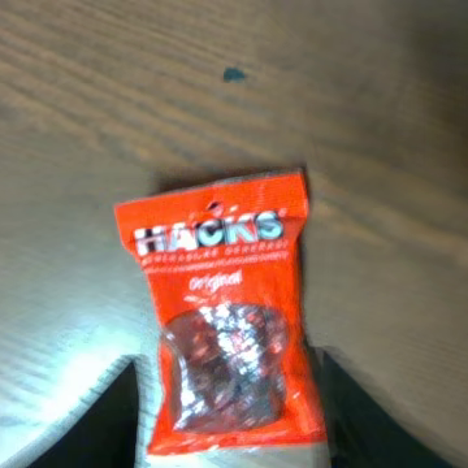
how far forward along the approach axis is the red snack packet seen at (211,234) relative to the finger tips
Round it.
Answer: 15 centimetres.
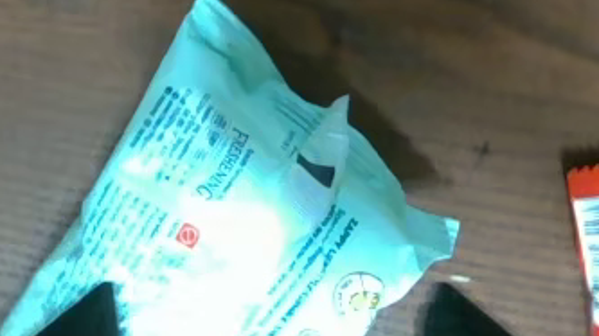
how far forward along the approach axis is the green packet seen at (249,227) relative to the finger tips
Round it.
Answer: 3 centimetres.
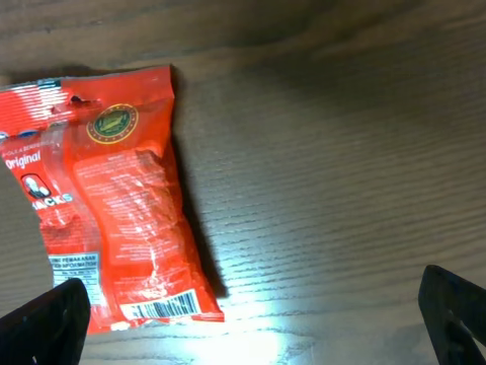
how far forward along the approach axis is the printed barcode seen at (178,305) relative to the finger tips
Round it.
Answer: 7 centimetres.
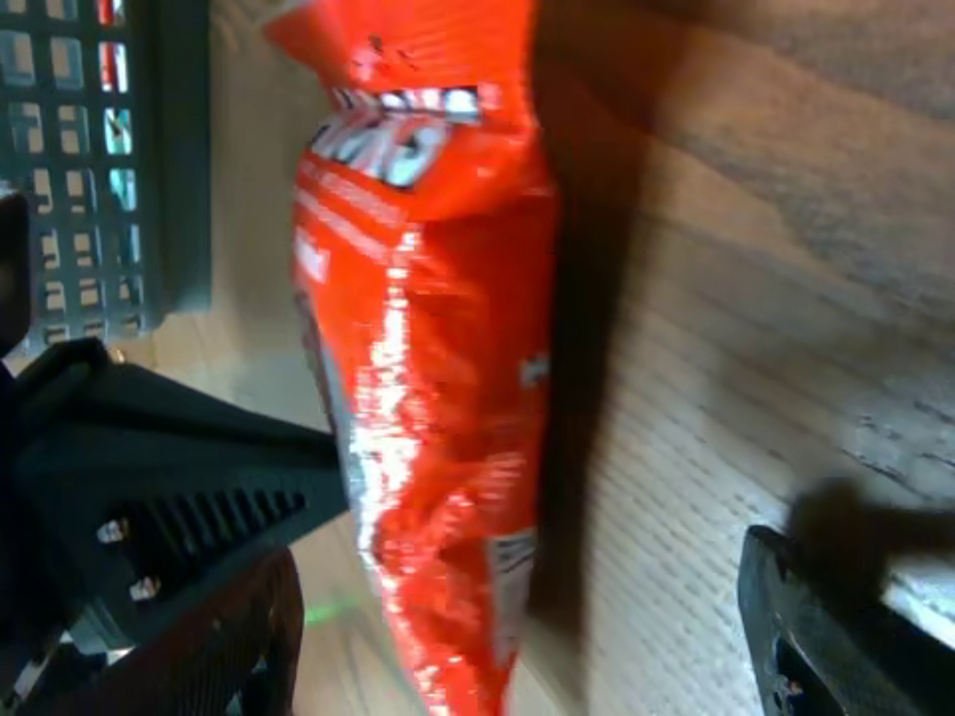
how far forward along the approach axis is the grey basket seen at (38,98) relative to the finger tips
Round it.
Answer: 31 centimetres.
